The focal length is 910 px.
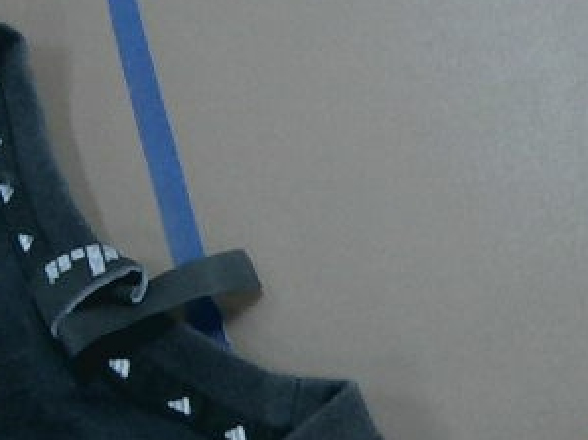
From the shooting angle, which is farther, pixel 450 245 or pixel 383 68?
pixel 383 68

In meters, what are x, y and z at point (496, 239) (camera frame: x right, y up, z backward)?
(0.056, -0.005, -0.248)

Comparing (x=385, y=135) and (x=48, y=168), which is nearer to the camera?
(x=385, y=135)

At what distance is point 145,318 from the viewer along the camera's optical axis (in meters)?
0.25

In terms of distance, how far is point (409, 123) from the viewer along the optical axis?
0.27 metres

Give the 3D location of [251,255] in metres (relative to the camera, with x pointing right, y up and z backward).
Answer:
(-0.012, -0.010, -0.266)

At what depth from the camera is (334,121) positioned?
280 millimetres

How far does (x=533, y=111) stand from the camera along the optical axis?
0.26 meters

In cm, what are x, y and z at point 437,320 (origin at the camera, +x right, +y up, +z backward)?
(3.8, -2.7, -24.2)

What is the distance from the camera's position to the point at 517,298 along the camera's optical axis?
23.9cm

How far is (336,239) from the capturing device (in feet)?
0.86

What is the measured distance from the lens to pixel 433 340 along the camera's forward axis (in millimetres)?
239

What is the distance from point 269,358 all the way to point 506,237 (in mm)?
73

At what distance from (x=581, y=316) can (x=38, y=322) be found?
0.493 ft

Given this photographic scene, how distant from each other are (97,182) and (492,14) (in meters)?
0.13

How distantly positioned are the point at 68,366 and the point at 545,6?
176 millimetres

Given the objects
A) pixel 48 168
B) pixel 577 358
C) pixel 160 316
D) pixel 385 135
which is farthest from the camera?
pixel 48 168

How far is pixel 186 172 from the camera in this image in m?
0.29

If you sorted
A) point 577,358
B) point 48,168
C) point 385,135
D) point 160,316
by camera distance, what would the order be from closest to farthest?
point 577,358, point 160,316, point 385,135, point 48,168

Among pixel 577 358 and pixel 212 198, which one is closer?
pixel 577 358

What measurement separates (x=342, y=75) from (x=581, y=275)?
9.9 centimetres

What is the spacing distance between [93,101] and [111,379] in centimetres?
10.3

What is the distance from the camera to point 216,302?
0.26 metres
